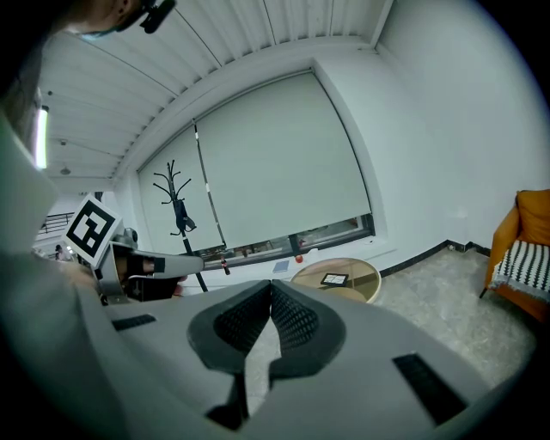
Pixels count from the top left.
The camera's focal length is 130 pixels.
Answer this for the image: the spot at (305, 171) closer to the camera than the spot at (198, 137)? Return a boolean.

True

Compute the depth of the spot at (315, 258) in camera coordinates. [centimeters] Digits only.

122

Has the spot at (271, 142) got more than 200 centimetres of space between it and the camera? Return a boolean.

False

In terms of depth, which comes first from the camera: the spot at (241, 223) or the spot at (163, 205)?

spot at (241, 223)

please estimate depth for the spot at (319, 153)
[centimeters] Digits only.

120

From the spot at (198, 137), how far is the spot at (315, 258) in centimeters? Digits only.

210

